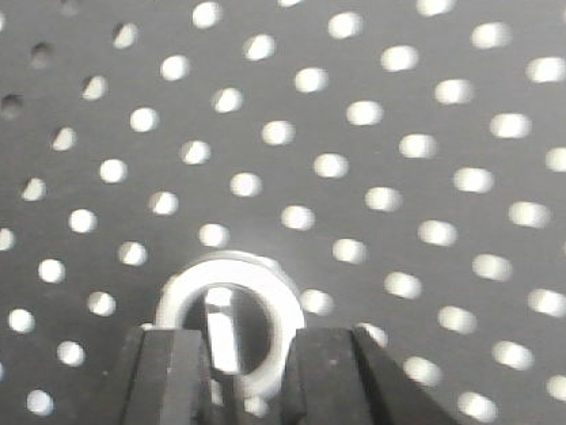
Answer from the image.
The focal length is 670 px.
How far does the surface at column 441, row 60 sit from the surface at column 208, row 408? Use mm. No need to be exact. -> About 99 millimetres, straight-line.
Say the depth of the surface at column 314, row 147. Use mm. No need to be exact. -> 166 millimetres.
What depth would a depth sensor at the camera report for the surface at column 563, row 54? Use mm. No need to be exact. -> 159 millimetres from the camera.
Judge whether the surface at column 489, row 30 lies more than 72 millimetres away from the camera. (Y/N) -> Y
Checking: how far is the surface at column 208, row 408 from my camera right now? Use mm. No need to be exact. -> I'd estimate 107 millimetres.
